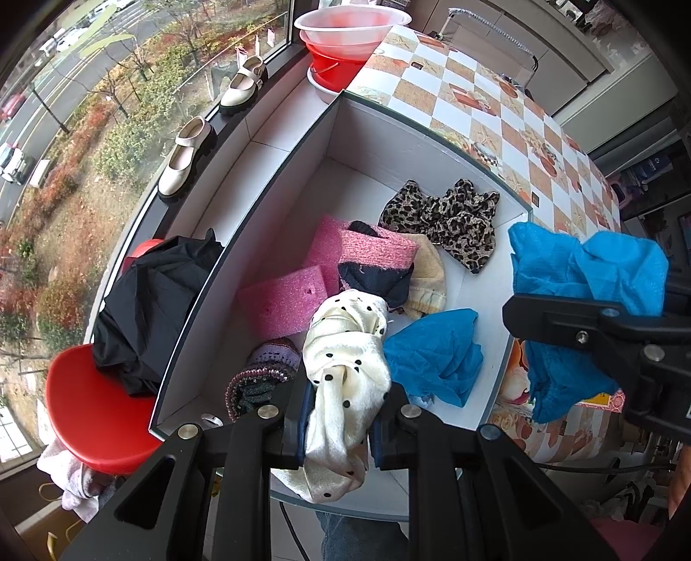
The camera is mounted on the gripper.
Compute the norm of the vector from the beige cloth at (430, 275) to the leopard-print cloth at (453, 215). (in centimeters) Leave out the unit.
6.0

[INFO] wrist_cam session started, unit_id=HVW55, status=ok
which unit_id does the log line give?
The unit_id in the log is HVW55.

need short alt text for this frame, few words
Grippers holding fabric items over a box

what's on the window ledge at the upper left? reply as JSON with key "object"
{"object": "pair of shoes"}

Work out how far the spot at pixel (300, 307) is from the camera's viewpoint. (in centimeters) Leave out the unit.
20.0

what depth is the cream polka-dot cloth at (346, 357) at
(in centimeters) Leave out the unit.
8.7

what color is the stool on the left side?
The stool is red.

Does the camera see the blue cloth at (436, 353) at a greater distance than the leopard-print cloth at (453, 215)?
no

